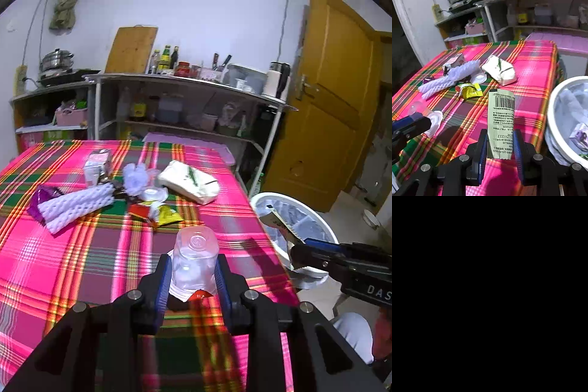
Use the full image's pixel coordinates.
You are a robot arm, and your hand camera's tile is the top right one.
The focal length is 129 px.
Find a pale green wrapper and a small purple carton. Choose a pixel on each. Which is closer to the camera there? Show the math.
Pale green wrapper: at (501, 120), depth ≈ 12.8 cm
Small purple carton: at (583, 136), depth ≈ 28.7 cm
Comparison: 12.8 < 28.7
Closer: pale green wrapper
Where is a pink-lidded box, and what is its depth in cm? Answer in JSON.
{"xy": [567, 44], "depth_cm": 77.2}
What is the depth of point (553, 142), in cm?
19.9
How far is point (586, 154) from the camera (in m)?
0.262
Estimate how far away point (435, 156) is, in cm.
19.0
